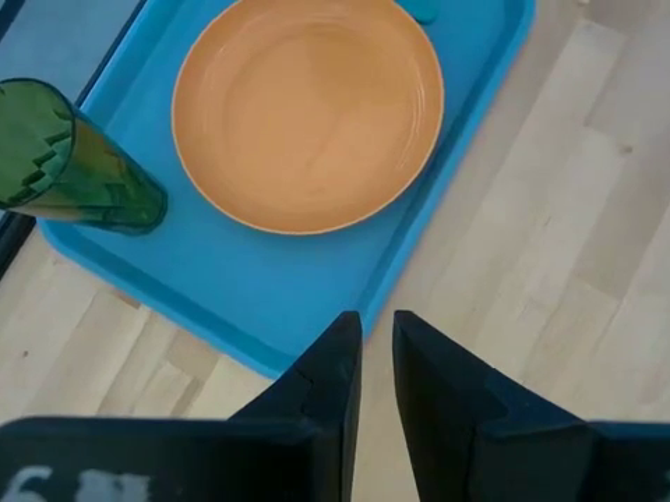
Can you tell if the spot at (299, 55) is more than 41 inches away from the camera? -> no
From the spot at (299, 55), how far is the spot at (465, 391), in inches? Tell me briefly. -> Around 17 inches.
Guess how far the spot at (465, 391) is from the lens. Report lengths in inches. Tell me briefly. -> Approximately 3 inches.
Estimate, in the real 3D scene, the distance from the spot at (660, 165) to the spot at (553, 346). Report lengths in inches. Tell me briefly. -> Close to 7 inches.
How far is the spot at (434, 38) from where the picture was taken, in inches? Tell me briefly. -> Estimated at 17 inches.
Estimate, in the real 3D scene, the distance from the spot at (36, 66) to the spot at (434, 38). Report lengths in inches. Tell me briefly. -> Somewhere around 64 inches.
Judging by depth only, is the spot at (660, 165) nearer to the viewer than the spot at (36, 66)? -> yes
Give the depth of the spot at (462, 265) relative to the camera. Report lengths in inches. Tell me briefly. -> It's 16 inches away.
